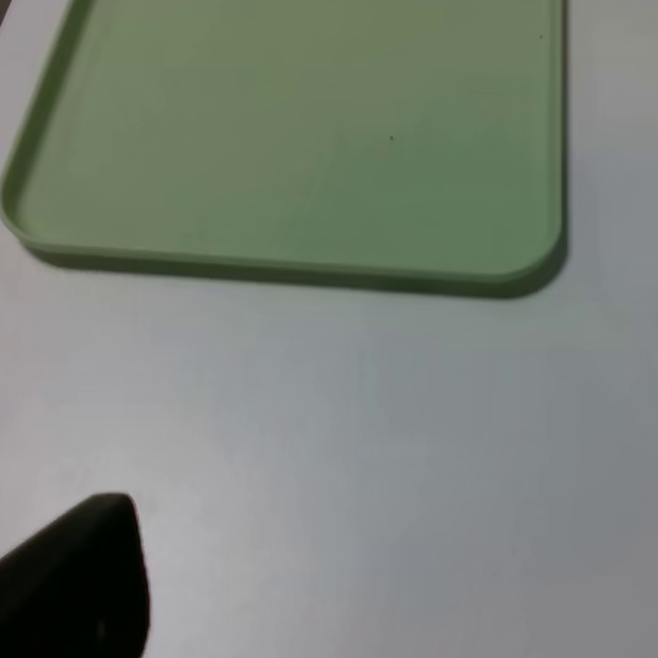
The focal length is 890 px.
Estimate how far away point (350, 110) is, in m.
0.463
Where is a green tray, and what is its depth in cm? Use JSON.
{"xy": [299, 119], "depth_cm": 45.9}
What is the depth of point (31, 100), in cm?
45.0
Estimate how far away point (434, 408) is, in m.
0.386
